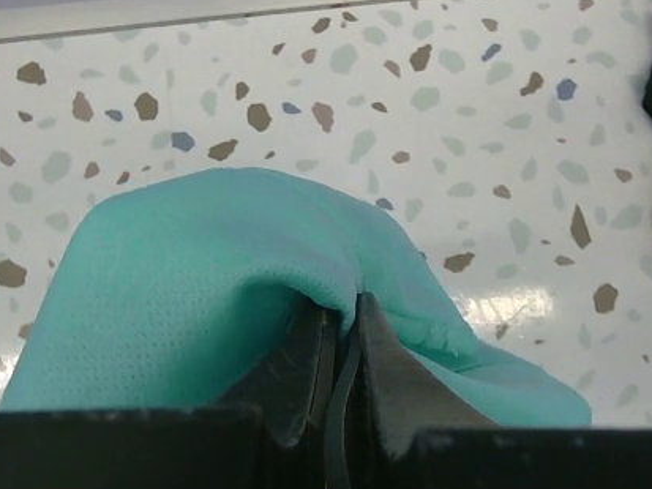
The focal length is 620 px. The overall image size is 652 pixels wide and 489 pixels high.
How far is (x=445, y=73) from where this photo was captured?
1.297 ft

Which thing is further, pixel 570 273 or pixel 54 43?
pixel 54 43

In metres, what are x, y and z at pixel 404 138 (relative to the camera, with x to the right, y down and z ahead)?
(0.050, -0.067, 0.388)

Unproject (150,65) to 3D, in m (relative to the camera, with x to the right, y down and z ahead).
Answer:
(-0.112, -0.115, 0.398)

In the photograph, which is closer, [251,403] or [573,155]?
[251,403]

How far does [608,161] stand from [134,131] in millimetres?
299

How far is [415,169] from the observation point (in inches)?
15.15

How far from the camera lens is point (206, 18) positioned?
40.6 centimetres

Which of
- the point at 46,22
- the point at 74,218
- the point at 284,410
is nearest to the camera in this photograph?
the point at 284,410

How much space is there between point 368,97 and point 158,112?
133mm

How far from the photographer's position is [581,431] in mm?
33

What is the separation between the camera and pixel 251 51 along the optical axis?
39.9cm

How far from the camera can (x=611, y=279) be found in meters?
0.372

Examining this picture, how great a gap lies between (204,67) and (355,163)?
0.380 ft

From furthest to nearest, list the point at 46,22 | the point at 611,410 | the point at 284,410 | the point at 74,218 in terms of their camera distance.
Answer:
the point at 46,22, the point at 74,218, the point at 611,410, the point at 284,410

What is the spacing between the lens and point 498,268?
37.4 cm

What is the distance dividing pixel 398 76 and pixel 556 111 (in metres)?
0.104

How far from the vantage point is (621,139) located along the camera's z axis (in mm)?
387

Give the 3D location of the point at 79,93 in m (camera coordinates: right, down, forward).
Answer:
(-0.156, -0.096, 0.395)

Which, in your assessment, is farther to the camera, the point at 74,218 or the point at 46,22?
the point at 46,22

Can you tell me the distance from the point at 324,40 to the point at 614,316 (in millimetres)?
250

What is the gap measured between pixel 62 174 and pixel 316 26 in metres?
0.186

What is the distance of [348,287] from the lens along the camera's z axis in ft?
0.446
